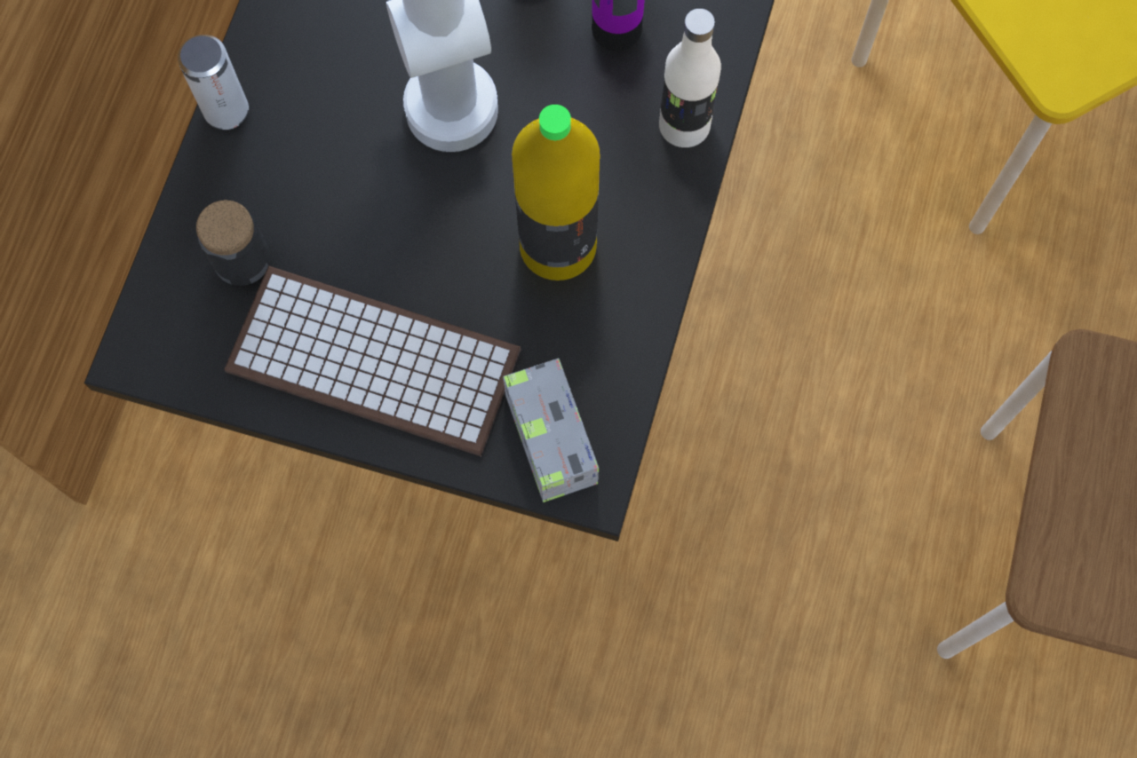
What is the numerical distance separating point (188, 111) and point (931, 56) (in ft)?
4.356

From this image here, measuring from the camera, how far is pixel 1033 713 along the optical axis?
2512mm

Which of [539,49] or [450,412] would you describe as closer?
[450,412]

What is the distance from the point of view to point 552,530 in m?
2.604

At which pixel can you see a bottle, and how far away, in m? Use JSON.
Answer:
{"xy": [690, 83], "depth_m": 1.686}

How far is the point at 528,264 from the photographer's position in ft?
5.816

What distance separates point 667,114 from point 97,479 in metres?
1.332

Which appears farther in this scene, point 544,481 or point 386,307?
point 386,307

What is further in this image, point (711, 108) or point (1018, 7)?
point (1018, 7)

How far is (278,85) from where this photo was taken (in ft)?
6.071

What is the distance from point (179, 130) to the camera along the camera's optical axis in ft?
8.438

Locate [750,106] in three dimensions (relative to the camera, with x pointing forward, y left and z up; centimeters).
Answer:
(283.9, -32.9, 49.4)

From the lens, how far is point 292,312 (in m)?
1.749

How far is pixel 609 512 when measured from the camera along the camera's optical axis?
169.4cm

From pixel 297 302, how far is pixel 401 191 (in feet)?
0.595

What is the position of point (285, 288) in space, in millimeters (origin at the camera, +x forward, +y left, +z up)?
(1755, 316, 101)

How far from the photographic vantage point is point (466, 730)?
2.506 m

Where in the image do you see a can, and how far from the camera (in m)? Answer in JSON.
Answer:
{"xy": [213, 82], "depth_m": 1.724}

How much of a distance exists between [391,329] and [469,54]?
0.315 meters
